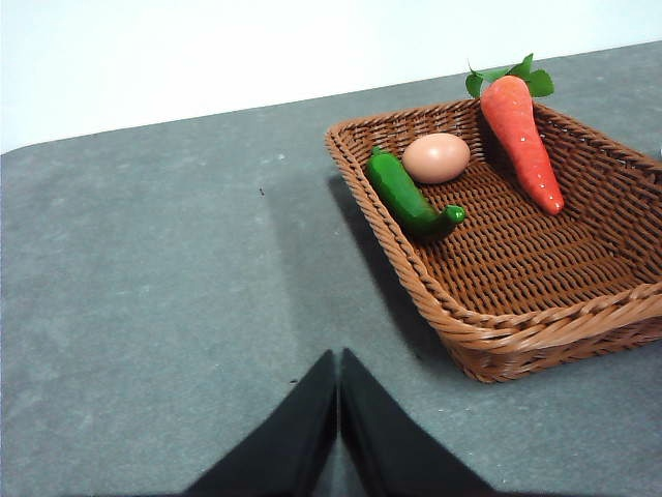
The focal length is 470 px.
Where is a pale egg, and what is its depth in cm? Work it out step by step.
Position in the image: (434, 157)
Opposite edges: (425, 134), (448, 181)
Apparent size = √((448 − 425)² + (181 − 134)²) = 52 px
Physical size ≈ 4.6 cm
Depth = focal length × physical size ÷ apparent size = 470 × 4.6 ÷ 52 = 41.6 cm
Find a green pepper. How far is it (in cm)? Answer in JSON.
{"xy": [409, 198], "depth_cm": 36.0}
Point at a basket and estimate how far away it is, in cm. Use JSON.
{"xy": [538, 331], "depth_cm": 20.0}
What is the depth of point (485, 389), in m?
0.257
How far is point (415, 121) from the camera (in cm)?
45.4
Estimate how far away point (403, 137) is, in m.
0.457
